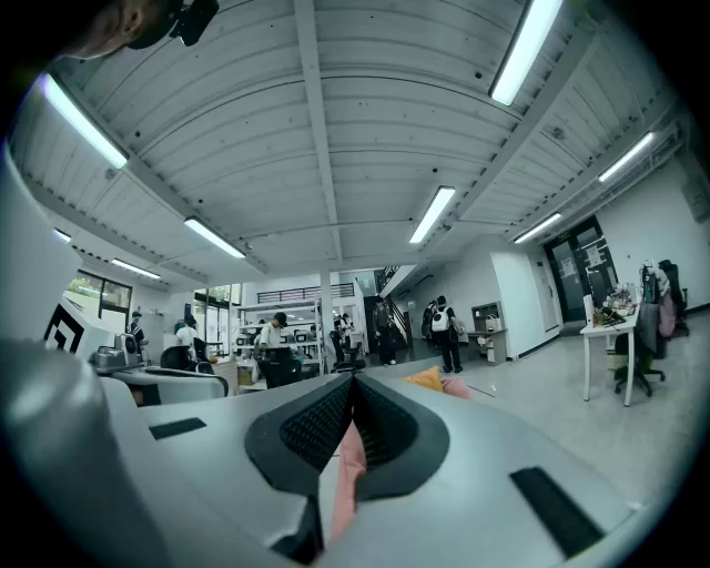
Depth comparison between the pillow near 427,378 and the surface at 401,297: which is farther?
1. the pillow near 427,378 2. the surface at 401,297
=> 2
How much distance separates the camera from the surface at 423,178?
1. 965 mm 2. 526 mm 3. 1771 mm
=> 3
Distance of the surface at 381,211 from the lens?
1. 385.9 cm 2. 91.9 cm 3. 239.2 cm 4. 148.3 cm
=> 3
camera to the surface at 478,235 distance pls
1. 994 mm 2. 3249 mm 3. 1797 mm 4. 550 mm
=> 2
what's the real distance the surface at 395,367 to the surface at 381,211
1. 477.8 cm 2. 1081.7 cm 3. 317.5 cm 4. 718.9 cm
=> 3
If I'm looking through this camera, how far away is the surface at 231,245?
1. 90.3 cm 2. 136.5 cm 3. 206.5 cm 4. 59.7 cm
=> 3
